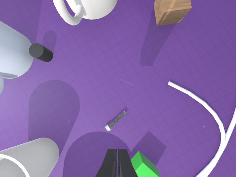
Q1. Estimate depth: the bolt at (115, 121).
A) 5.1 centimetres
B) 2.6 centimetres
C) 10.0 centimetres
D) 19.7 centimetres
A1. D

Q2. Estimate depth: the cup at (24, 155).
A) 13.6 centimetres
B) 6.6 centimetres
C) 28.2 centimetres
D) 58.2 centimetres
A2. A

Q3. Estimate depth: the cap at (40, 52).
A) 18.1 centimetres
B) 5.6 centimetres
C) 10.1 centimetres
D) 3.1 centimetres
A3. A

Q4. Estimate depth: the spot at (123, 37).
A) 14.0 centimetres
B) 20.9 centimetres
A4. B

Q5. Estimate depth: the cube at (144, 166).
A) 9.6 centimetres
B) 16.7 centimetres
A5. B

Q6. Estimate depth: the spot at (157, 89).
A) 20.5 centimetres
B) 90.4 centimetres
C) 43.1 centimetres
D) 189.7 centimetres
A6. A

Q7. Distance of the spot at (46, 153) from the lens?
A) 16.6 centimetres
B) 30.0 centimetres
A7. A

